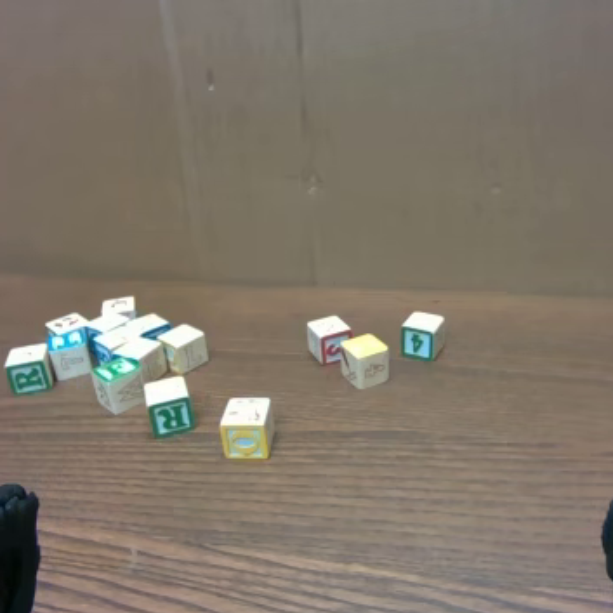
the white cube at (184, 341) aperture needed - 3.5cm
the white cube at (184, 341) z distance from camera - 48.2cm
